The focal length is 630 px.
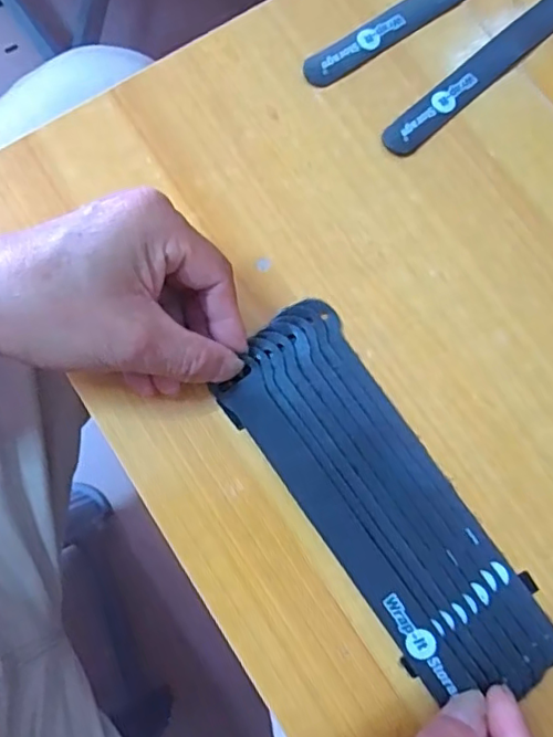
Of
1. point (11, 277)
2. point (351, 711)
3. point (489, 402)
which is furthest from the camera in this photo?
point (489, 402)

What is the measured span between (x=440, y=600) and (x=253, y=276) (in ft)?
0.590

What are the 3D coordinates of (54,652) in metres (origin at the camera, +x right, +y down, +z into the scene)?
(-0.139, 0.178, 0.397)

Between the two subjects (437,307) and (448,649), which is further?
(437,307)

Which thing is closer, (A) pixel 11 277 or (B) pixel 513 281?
(A) pixel 11 277

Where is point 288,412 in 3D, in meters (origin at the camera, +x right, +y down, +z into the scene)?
(0.006, 0.021, 0.300)

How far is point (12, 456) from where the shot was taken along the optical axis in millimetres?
382

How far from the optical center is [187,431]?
308 millimetres

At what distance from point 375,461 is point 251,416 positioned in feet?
0.207

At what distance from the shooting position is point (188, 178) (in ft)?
1.109

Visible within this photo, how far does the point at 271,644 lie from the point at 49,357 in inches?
6.41

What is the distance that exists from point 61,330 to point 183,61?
0.637 feet

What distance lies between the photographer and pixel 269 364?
0.998 feet

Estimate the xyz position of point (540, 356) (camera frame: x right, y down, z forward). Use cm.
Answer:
(13.3, -0.6, 31.5)

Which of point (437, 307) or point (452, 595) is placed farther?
point (437, 307)

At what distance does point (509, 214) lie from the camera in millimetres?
330

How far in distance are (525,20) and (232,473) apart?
0.307m

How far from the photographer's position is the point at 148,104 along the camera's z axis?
1.150 ft

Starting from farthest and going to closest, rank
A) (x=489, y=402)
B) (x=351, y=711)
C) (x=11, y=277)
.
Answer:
(x=489, y=402)
(x=351, y=711)
(x=11, y=277)

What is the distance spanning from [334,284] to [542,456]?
0.434 feet

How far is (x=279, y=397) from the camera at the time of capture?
301mm

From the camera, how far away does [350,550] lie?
0.960ft

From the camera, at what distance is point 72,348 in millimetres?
252
